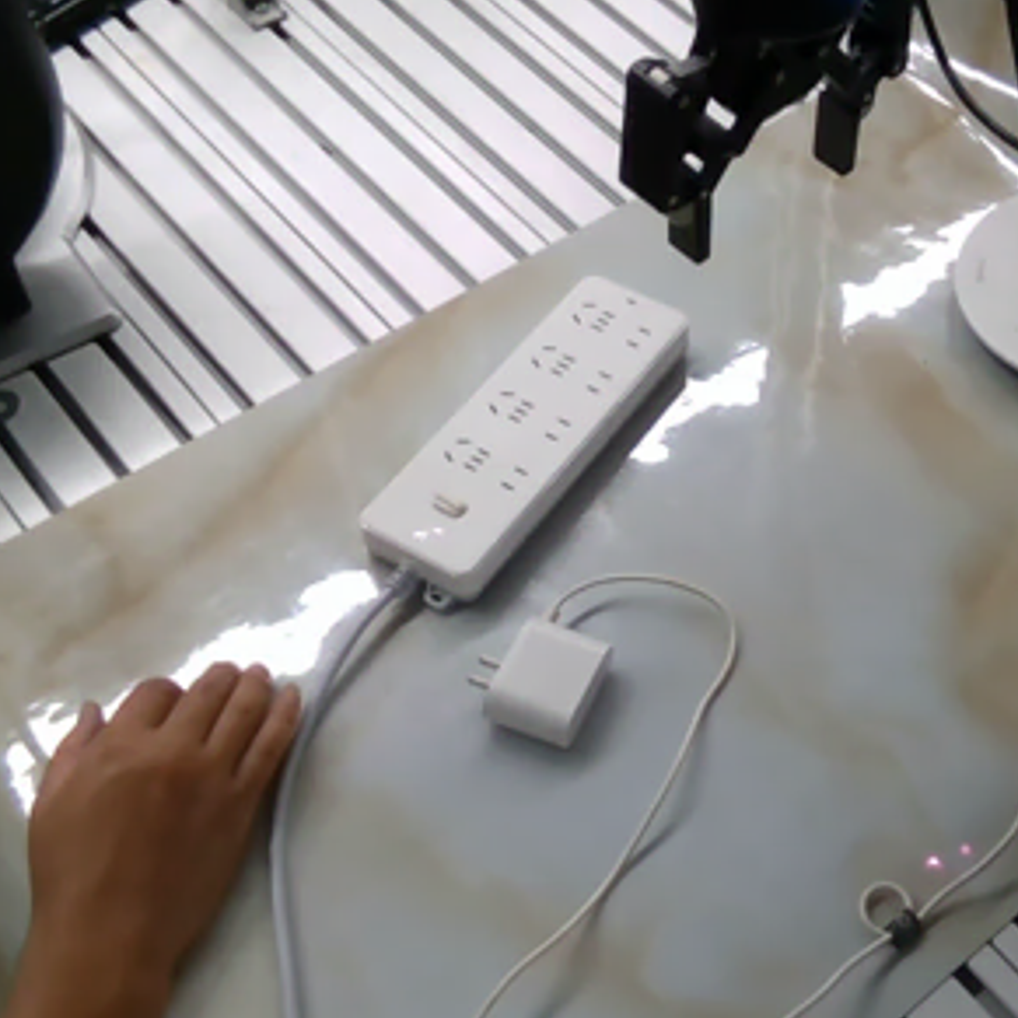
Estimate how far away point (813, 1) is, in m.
0.624
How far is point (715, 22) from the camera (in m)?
0.639
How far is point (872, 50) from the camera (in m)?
0.731
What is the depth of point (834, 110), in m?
0.740
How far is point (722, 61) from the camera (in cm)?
64.8
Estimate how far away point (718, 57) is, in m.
0.647
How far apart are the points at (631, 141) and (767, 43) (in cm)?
6.8
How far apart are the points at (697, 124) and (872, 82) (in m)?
0.095
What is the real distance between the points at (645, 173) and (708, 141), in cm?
3.0
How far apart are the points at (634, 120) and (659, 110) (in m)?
0.019
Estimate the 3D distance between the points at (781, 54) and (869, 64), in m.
0.074
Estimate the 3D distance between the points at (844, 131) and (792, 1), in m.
0.126
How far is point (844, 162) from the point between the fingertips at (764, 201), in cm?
4.3
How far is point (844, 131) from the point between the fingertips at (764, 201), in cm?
4.8
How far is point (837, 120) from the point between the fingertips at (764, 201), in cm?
4.9
